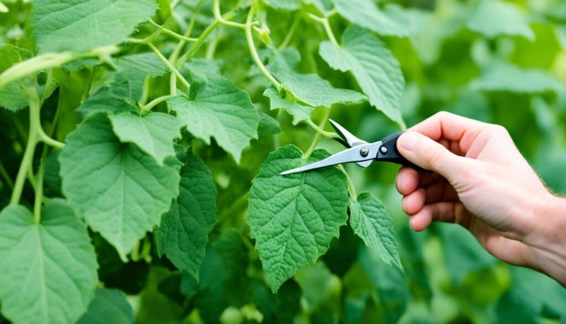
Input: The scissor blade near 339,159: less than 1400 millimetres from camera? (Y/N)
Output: Y.
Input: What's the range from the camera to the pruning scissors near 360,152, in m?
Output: 0.78 metres.
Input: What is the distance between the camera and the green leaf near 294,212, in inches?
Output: 29 inches.
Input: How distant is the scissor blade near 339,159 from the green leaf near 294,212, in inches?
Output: 2 inches.
